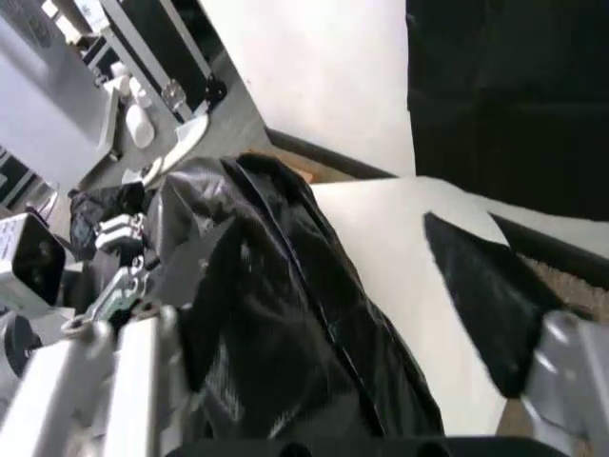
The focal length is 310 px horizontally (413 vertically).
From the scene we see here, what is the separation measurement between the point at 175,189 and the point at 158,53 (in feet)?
4.030

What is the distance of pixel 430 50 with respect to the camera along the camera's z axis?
32.4cm

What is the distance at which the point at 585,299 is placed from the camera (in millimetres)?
475

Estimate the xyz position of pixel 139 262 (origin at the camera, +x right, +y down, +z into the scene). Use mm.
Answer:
(-138, 22, 262)

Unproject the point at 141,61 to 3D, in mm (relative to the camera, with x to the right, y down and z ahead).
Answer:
(-608, -473, 1168)

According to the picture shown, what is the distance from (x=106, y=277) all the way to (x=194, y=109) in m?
1.187

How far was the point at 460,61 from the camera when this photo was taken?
30.4 centimetres

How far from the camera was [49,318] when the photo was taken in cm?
24.0

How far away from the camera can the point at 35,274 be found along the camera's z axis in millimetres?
227

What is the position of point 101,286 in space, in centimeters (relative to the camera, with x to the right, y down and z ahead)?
(-17.0, 3.7, 26.0)

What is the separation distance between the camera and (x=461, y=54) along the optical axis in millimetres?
300

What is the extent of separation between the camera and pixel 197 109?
1.341 metres

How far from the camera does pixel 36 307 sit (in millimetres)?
232

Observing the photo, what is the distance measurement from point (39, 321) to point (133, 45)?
3.722 ft

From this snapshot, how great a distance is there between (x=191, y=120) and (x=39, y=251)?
1.199 m

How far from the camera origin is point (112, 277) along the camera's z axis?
0.257m
